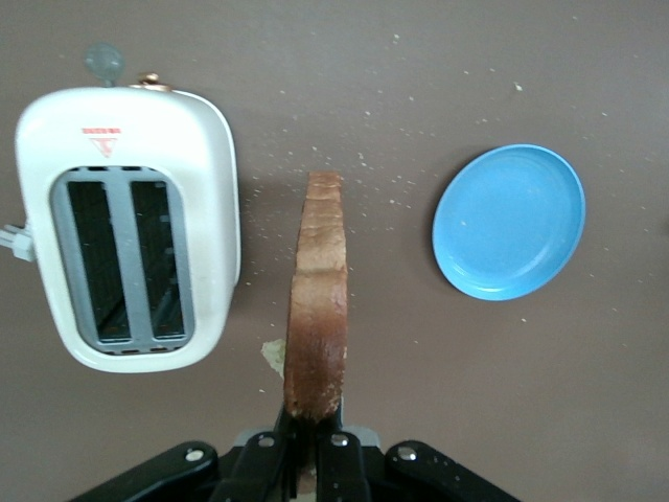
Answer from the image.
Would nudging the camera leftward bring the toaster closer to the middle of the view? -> yes
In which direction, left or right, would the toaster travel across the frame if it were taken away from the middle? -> left
